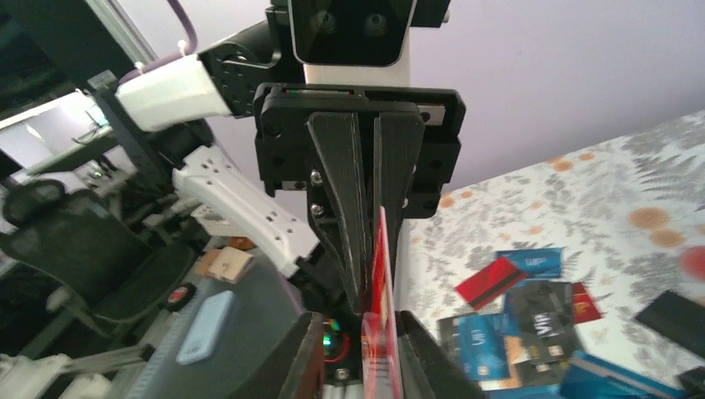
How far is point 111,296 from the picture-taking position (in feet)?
6.705

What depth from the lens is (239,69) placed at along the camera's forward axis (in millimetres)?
252

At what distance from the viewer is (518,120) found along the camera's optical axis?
0.638 meters

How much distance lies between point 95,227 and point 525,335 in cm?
237.4

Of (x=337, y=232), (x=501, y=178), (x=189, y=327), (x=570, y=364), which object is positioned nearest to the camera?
(x=337, y=232)

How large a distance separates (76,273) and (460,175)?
214.7 cm

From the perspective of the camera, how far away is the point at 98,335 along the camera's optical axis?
6.815ft

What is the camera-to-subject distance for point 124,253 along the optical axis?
213.9 cm

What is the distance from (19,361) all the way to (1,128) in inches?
142.45

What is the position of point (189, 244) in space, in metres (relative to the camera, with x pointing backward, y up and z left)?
(-2.175, -0.257, 1.009)

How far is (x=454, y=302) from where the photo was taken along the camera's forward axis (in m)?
0.487

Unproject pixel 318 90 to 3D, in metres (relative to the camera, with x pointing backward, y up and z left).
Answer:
(-0.162, 0.051, 0.016)

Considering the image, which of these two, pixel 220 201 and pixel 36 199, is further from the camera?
pixel 36 199

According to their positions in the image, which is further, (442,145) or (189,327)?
(189,327)

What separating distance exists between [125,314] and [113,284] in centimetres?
35.6

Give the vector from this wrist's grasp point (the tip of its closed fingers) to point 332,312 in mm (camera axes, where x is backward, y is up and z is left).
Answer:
(-387, -114, 30)

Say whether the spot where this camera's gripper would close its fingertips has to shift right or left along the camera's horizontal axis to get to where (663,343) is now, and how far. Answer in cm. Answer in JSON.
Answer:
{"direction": "right", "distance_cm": 29.3}

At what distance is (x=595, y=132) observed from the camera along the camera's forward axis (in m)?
0.629

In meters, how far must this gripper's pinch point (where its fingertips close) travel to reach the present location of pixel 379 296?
0.015

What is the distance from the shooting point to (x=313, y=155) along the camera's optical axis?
5.71 inches

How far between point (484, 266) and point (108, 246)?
7.446 feet

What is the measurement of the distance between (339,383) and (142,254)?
2.193 meters

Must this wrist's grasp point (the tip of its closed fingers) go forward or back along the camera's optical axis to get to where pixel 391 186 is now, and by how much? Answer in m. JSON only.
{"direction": "forward", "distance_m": 0.040}

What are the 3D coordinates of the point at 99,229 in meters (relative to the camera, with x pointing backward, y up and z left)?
(-2.072, -0.159, 1.493)

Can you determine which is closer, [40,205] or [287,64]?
[287,64]

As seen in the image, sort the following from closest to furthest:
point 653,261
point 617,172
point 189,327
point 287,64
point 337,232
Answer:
point 337,232 → point 287,64 → point 653,261 → point 617,172 → point 189,327

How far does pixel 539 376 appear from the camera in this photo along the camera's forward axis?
362 millimetres
